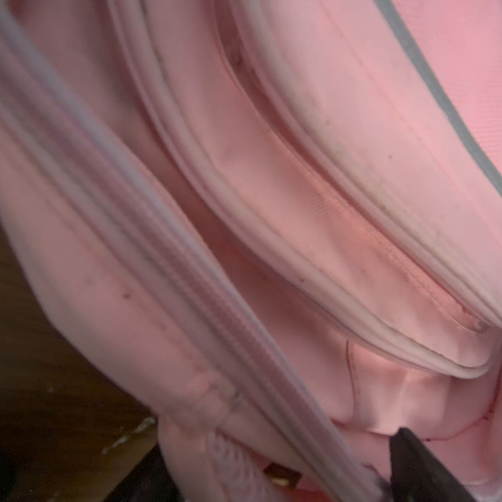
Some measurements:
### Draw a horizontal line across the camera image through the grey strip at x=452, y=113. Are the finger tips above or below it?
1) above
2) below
2

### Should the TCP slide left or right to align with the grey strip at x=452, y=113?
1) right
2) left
1

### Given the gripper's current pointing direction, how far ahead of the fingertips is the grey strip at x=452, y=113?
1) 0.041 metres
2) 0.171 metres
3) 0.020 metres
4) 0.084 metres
1

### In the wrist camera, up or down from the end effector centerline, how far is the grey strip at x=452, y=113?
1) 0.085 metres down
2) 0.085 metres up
2

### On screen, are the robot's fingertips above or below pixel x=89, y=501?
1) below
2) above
2

